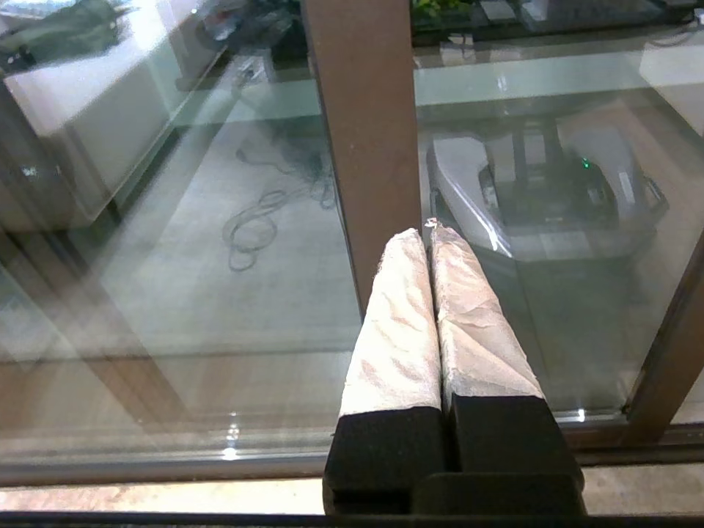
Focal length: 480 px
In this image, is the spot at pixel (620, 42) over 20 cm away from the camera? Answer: Yes.
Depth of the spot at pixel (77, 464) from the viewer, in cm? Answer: 115.8 cm.
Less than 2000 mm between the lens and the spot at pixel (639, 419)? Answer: Yes.
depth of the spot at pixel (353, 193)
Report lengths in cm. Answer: 43.1 cm.
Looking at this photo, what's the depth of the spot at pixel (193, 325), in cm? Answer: 77.0 cm.
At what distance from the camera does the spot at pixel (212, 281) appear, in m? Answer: 0.686 m.
